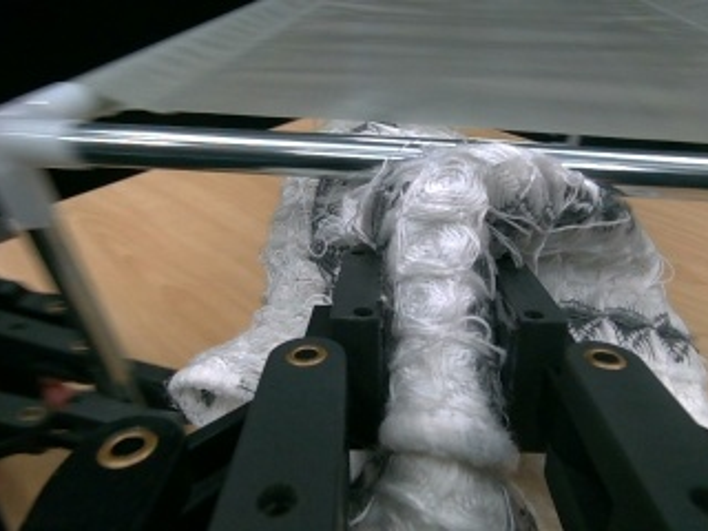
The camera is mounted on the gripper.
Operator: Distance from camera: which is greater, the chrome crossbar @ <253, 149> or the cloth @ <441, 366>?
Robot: chrome crossbar
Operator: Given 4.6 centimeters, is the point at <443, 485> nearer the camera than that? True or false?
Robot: False
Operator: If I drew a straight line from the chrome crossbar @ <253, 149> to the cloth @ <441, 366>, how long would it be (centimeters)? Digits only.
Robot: 6.1
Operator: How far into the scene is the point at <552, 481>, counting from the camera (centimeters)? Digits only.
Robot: 7.4
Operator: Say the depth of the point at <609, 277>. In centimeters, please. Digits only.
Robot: 10.6
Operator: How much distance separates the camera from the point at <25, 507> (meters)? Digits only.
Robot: 0.243
